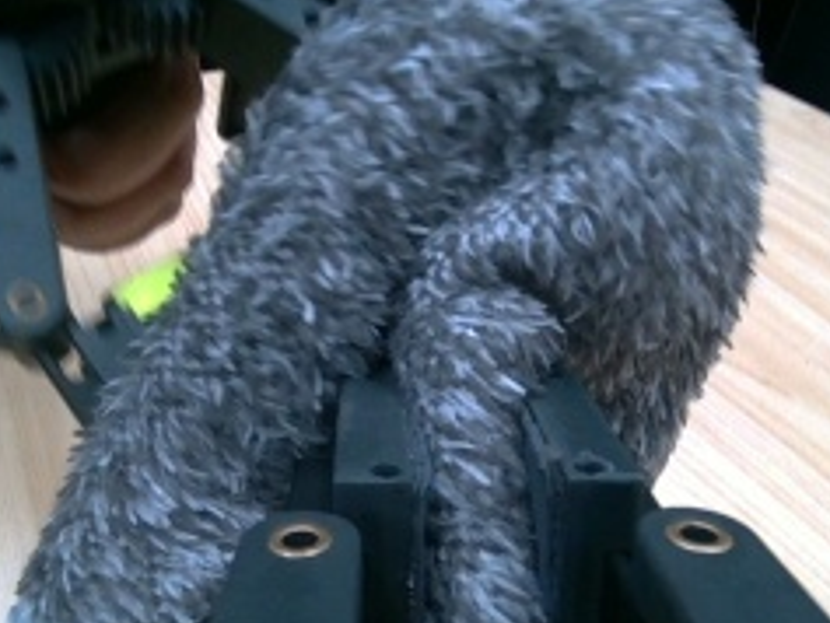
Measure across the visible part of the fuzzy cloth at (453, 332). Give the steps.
Actual span ≈ 6.6 cm
Edges: (192, 249), (689, 407)
Span in pixels = √((689 − 192)² + (407 − 249)²) = 522 px
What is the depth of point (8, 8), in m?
0.12
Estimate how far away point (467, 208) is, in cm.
8.8
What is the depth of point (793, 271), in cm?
36.5
